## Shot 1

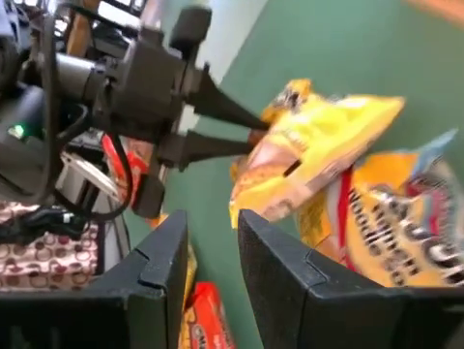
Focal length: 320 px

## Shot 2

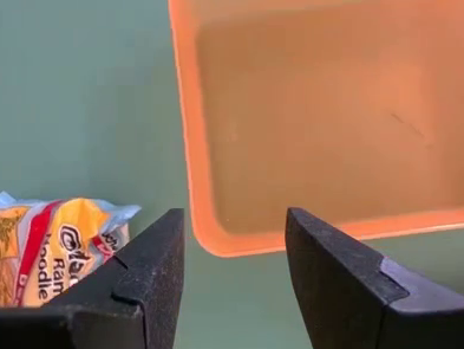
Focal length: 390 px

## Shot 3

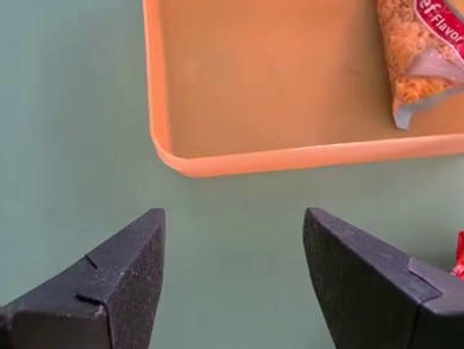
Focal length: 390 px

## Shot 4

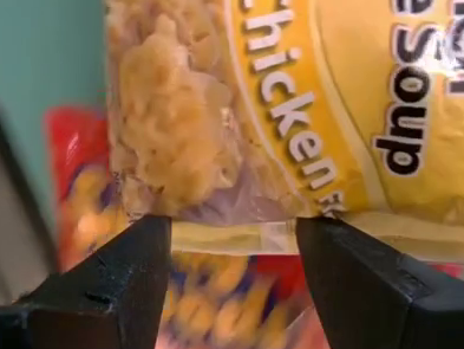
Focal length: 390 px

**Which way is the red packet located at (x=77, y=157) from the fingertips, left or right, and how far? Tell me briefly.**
About 5.9cm to the left.

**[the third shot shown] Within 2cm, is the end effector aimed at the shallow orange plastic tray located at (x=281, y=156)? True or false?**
false

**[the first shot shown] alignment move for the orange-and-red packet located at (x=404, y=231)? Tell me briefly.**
That's 9.6cm to the right and 2.5cm down.

